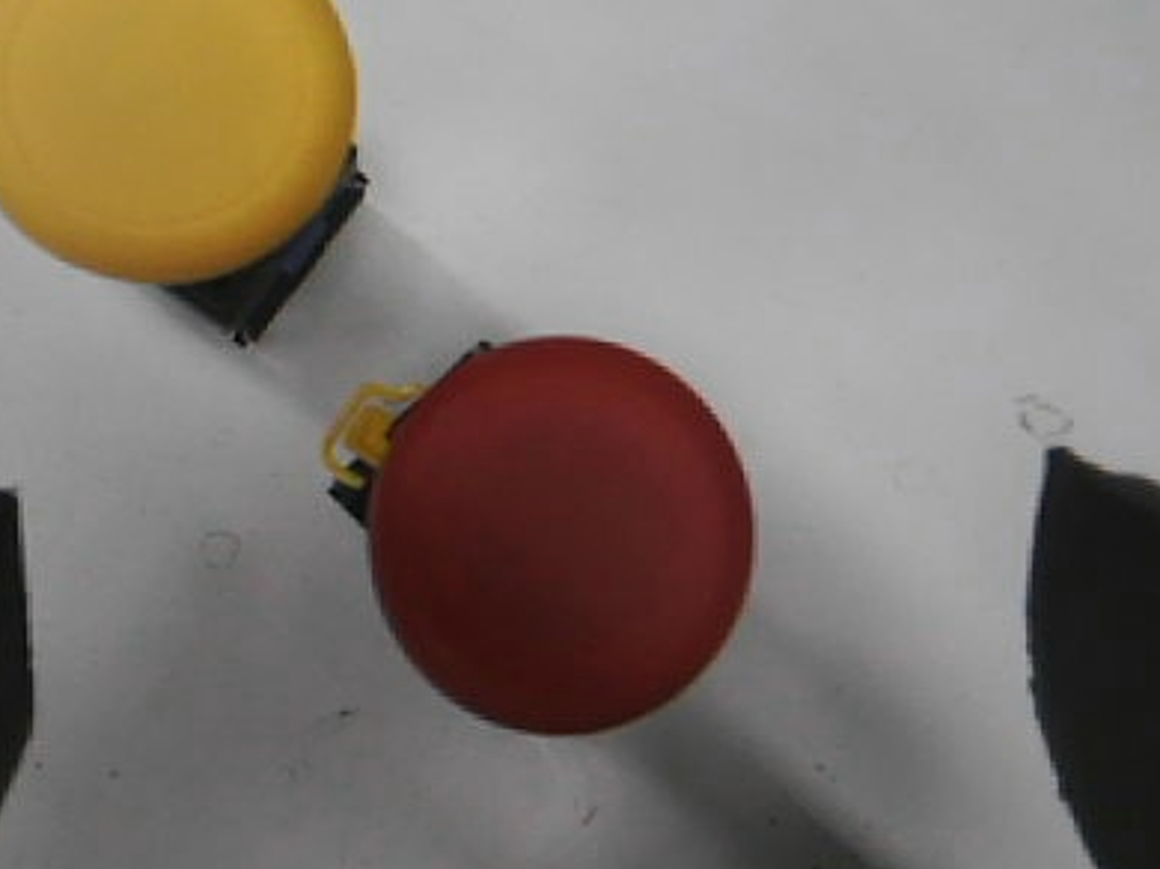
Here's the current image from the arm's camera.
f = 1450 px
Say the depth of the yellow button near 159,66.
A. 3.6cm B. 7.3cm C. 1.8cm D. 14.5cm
D. 14.5cm
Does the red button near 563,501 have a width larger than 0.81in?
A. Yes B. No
A. Yes
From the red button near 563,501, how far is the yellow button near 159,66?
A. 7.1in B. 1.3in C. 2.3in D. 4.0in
C. 2.3in
